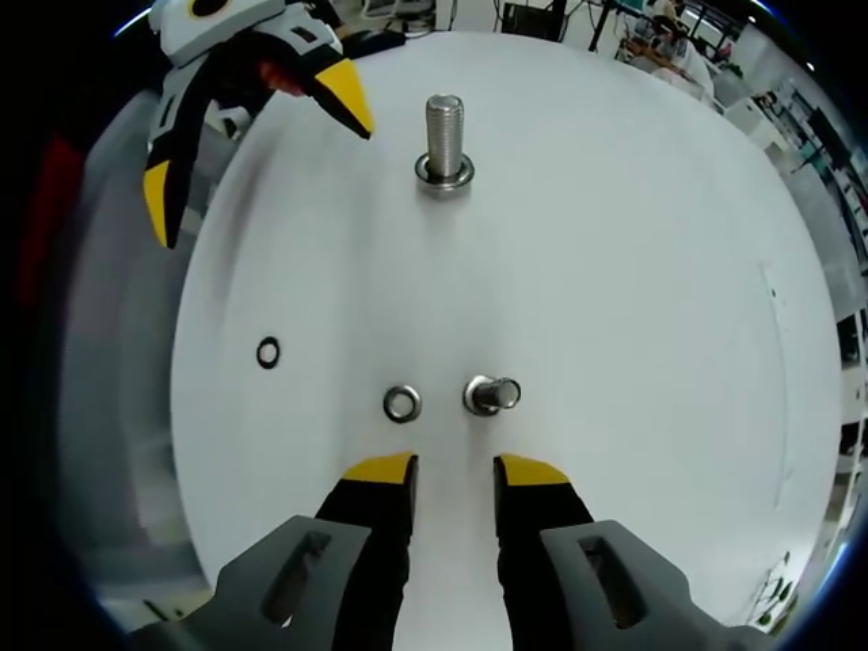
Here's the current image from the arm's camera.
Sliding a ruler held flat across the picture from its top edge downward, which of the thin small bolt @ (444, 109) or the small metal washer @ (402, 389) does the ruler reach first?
the thin small bolt
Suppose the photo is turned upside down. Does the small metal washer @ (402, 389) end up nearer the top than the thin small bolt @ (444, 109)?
yes
